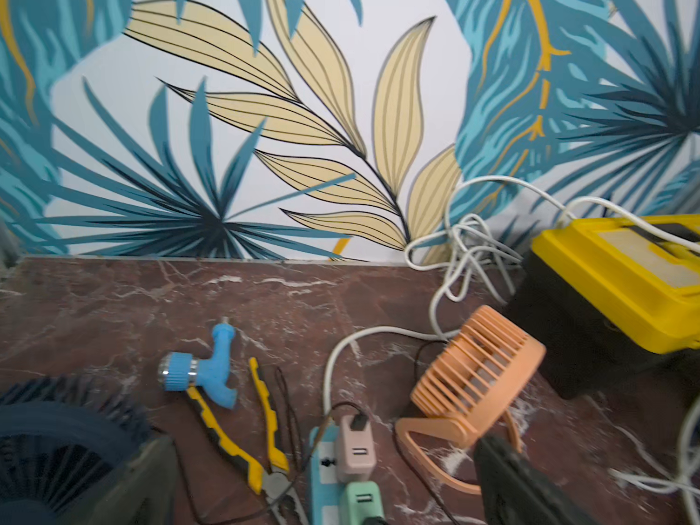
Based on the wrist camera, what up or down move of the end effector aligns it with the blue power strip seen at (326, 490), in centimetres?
down 20.0 centimetres
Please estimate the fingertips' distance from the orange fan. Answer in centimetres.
22.8 centimetres
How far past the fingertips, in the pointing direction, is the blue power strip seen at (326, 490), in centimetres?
10.2 centimetres
